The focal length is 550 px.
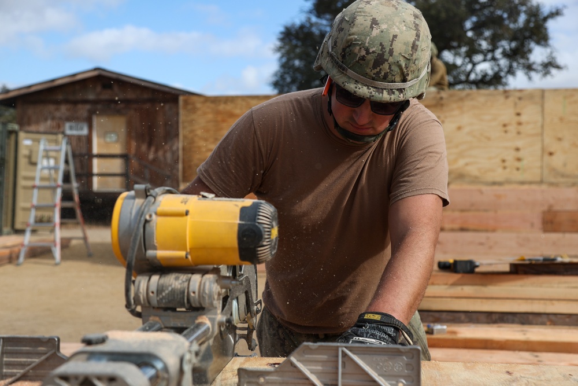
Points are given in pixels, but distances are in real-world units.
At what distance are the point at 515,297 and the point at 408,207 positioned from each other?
2802mm

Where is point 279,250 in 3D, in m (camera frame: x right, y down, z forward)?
(-0.04, 0.24, 2.29)

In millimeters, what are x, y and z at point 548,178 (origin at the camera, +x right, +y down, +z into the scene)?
(2710, -151, 5766)

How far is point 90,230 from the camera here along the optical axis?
12.5 metres

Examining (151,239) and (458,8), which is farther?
(458,8)

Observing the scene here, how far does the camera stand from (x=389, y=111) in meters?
1.84

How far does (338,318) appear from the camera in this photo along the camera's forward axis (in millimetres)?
2324

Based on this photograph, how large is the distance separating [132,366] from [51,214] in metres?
11.6

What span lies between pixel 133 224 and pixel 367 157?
1.05m

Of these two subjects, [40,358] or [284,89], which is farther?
[284,89]

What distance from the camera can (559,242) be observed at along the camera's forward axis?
5582mm

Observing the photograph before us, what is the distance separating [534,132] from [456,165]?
87 centimetres

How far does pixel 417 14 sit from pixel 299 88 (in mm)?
20848

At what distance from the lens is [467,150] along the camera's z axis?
19.2ft

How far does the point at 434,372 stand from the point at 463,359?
1935mm

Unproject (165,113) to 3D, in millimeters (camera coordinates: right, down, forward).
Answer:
(-3236, -2092, 14492)

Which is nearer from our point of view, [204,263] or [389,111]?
[204,263]

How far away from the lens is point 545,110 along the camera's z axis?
5730 millimetres

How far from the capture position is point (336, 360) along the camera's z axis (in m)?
1.27

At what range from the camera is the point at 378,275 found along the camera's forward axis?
2.27 meters

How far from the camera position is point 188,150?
6223 millimetres

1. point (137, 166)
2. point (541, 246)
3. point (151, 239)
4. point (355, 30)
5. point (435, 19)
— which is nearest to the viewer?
point (151, 239)

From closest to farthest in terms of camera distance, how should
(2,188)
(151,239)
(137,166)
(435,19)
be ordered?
(151,239)
(2,188)
(137,166)
(435,19)
